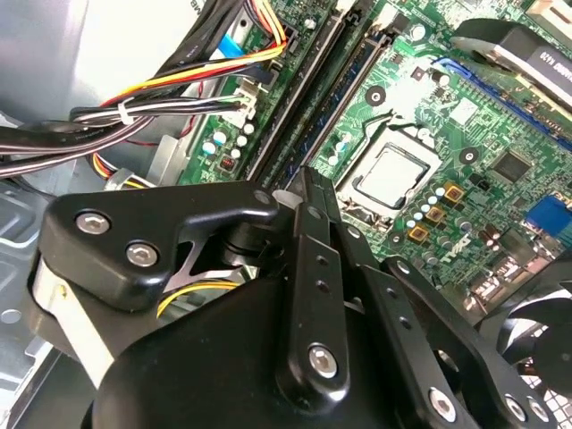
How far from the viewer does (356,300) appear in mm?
99

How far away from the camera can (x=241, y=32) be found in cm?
19.8

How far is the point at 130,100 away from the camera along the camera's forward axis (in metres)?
0.16

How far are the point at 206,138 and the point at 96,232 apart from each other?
0.16 m

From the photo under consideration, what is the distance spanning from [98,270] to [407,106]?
7.68 inches

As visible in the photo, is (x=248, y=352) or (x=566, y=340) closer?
(x=248, y=352)

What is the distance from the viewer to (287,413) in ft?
0.20

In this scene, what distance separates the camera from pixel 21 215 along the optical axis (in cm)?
22.7

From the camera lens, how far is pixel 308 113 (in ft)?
0.69

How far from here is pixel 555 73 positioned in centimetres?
13.4

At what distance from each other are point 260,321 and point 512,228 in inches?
9.74

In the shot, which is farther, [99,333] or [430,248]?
[430,248]

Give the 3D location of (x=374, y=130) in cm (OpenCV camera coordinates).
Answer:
(5.6, -5.1, 21.9)

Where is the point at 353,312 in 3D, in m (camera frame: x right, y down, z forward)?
(0.018, 0.026, 0.093)

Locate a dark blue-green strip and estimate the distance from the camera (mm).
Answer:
(335,111), 201 mm

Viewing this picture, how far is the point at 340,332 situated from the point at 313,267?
0.02 meters

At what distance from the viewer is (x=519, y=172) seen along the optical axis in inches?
9.10

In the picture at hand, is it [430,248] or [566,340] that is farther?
[430,248]
